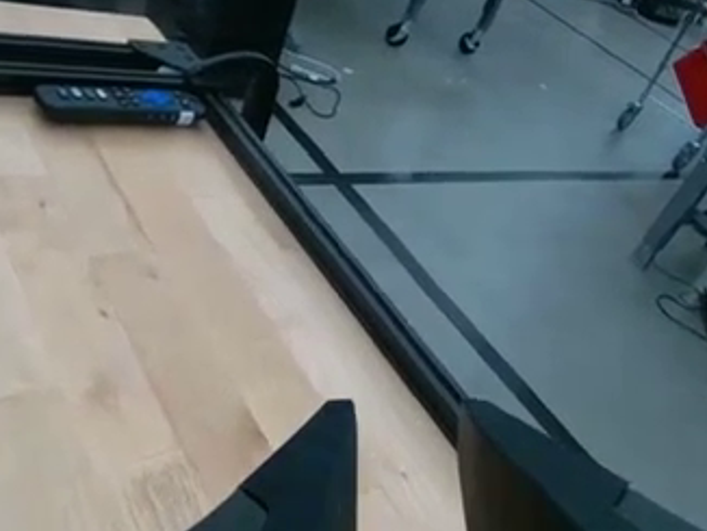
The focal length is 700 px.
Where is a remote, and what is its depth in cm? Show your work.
Position in the image: (113, 105)
Endpoints: (37, 102), (202, 108)
Size in the image = sqrt((202 - 37)**2 + (108 - 102)**2) = 165 px
Actual size ~ 13.5 cm
Distance = focal length * actual size / size in the image = 700 * 13.5 / 165 = 57.3 cm
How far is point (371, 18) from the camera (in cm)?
396.0
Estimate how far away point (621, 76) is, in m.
4.76
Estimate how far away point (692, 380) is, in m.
2.22
